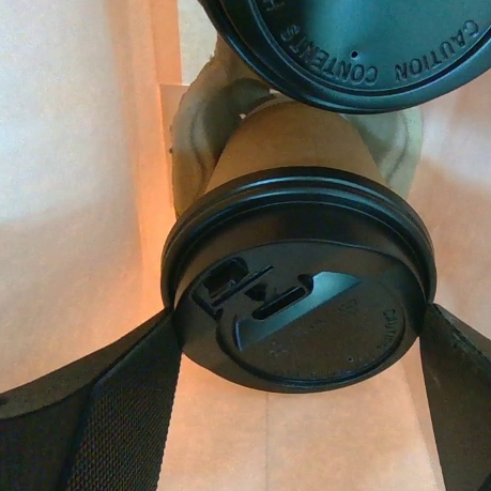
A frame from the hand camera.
Depth to the black lid at <298, 273>, please.
A. 174 mm
B. 121 mm
C. 356 mm
D. 249 mm
B. 121 mm
